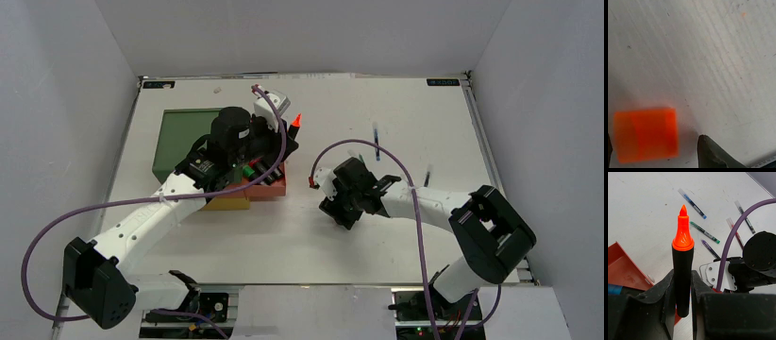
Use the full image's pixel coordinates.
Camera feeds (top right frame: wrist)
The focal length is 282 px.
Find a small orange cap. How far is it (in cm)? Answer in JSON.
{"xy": [645, 135], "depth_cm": 13.9}
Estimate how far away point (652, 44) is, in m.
0.133
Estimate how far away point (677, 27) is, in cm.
13.1
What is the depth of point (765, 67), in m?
0.141
